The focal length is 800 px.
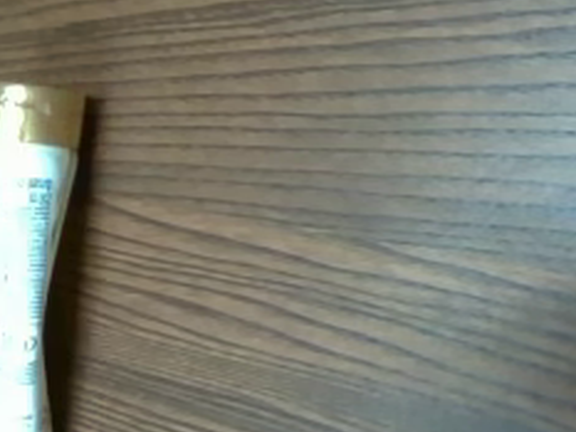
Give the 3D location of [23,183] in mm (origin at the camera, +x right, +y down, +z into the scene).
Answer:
(-112, -14, 335)

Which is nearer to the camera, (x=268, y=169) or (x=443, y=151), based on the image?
(x=443, y=151)

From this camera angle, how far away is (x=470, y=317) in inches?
11.90

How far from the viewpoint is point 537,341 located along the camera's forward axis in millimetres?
293

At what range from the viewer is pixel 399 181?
0.312m

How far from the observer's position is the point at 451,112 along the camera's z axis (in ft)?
0.998

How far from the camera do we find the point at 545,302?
29.2 centimetres

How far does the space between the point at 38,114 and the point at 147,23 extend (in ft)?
0.214

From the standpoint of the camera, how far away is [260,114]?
335mm

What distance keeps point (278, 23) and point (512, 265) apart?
135mm

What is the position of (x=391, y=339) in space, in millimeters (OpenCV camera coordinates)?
(39, 46, 314)

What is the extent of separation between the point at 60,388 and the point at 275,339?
0.112 meters

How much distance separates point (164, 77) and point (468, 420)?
0.620 feet

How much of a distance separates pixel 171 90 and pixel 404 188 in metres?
0.114

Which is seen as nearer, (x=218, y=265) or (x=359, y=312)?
(x=359, y=312)

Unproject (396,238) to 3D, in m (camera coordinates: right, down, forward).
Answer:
(0.041, 0.008, 0.313)

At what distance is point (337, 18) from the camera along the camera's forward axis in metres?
0.322

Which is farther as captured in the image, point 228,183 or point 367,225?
point 228,183

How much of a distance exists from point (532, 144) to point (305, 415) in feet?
0.451

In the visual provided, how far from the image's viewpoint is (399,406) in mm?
313

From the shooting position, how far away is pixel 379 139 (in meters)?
0.315
